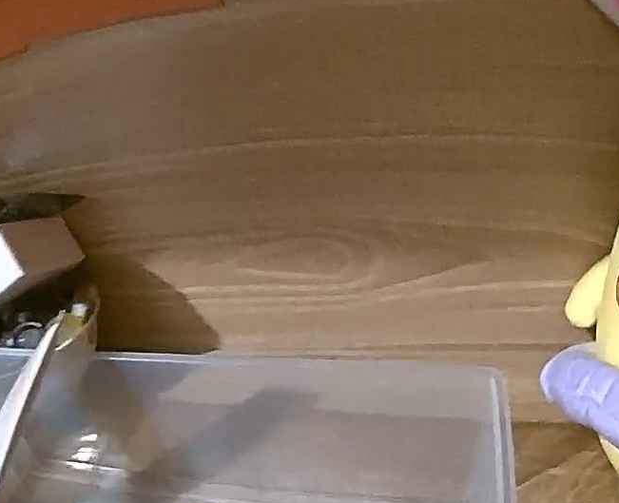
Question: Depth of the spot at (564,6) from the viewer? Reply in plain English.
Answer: The spot at (564,6) is at a depth of 26.1cm.

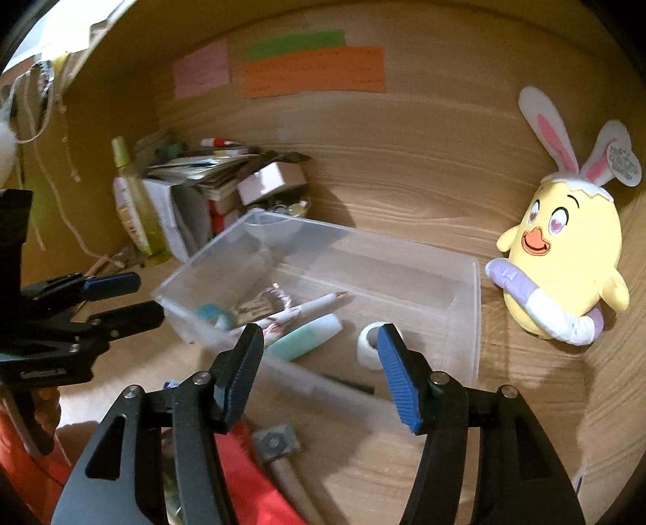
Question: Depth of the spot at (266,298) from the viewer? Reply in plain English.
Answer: The spot at (266,298) is at a depth of 26.9cm.

